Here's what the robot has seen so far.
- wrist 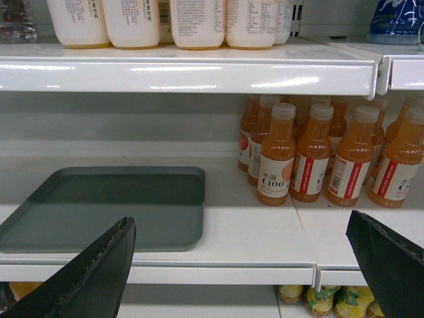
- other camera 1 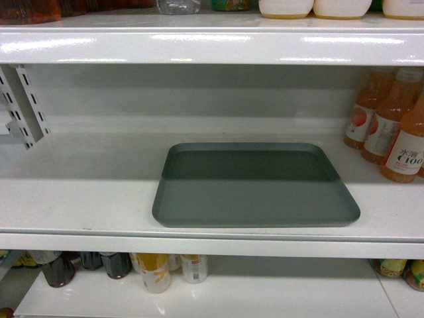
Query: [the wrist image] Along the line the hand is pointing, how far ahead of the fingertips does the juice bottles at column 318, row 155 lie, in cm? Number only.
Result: 35.4
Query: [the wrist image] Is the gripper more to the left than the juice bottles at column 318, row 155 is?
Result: yes
